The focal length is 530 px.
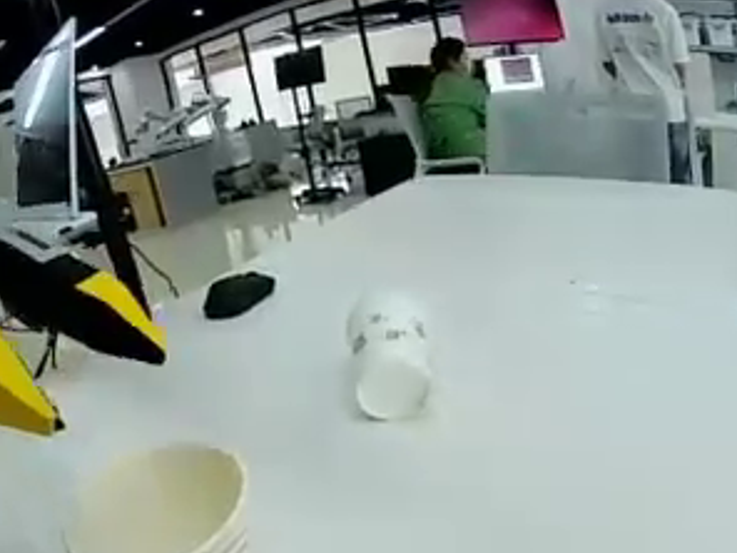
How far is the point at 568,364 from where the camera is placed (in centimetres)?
42.1

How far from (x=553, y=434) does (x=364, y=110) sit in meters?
5.170

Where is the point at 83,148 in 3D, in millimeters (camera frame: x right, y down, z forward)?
(-398, -195, 658)

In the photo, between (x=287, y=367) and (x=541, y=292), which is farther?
(x=541, y=292)

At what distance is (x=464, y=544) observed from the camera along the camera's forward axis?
0.263 meters

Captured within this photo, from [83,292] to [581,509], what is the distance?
28.9cm

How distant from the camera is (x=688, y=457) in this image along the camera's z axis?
29.2cm

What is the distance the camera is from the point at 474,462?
12.90 inches

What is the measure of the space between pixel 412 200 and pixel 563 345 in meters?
0.653

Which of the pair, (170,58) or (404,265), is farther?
(170,58)

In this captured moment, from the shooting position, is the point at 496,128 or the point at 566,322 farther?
the point at 496,128

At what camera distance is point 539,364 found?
1.407ft

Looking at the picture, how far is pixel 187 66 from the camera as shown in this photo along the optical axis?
17.409 feet

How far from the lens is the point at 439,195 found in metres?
1.074

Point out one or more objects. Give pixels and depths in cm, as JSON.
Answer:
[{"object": "white worktop", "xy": [700, 412], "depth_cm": 33.2}, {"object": "single cup", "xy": [389, 357], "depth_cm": 37.0}]

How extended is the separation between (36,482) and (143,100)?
5672mm

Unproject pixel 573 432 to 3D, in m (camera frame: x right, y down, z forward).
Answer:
(0.150, 0.104, 0.341)

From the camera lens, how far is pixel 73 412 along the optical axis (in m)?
0.438
